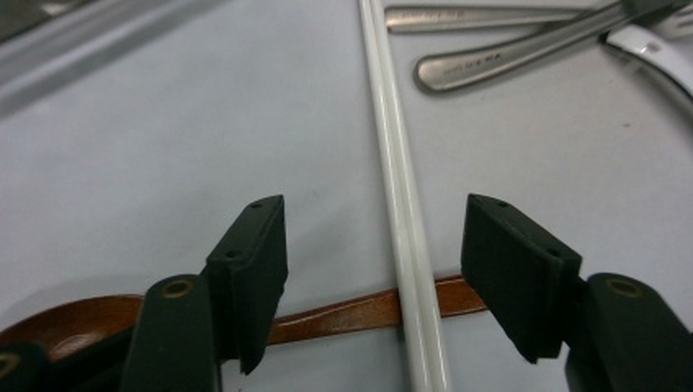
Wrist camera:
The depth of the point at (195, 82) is 0.144 m.
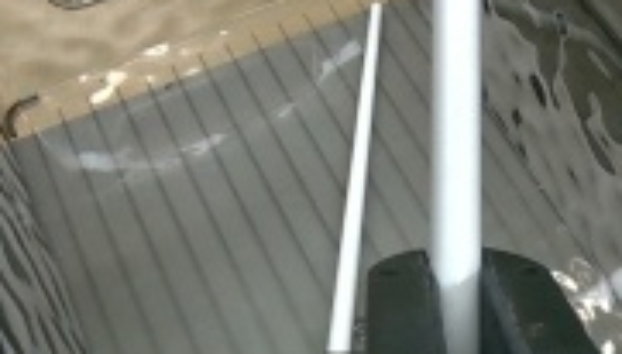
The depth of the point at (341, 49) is 0.271 m.
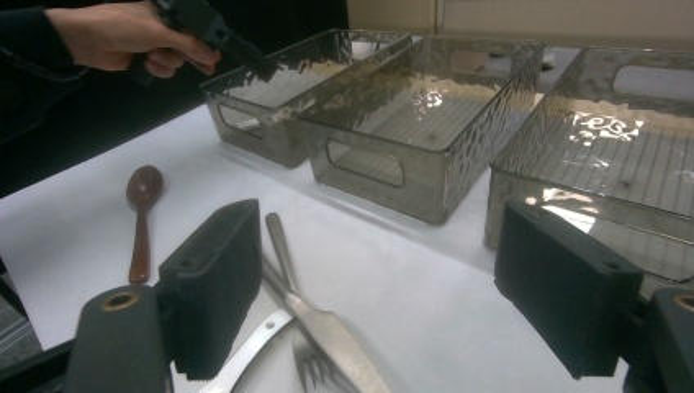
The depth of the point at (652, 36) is 0.727 m.
